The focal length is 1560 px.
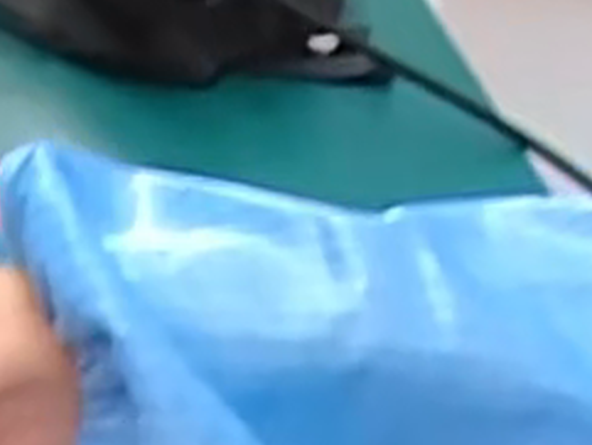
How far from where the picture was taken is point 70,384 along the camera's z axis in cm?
28.2

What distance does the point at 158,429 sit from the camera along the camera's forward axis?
0.842 feet

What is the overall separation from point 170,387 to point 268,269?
0.04 meters

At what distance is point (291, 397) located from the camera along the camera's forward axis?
28.5cm

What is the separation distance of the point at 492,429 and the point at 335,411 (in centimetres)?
2.8

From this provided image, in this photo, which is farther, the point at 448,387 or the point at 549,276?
the point at 549,276

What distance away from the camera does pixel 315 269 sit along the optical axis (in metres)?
0.29

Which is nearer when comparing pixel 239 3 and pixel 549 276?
pixel 549 276

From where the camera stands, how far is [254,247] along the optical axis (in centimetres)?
29.9

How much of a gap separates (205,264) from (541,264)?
76 mm

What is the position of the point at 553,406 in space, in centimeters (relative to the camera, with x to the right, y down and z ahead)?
(4.6, 3.3, 28.5)

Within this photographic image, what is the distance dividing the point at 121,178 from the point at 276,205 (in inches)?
1.38

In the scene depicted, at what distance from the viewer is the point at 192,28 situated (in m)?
0.58

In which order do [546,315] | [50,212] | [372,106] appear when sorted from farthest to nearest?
[372,106] → [546,315] → [50,212]

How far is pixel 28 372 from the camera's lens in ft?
0.91

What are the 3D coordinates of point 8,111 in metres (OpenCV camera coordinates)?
(-0.106, -0.041, 0.569)

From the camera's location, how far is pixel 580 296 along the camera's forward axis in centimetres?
31.5

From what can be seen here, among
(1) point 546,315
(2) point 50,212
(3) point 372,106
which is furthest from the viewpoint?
(3) point 372,106

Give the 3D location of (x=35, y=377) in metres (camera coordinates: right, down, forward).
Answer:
(-0.047, 0.028, 0.279)

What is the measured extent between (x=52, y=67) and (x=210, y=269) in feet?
1.02

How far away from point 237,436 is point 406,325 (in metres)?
0.04

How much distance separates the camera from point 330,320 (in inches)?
11.12

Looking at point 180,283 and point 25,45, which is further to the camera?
point 25,45
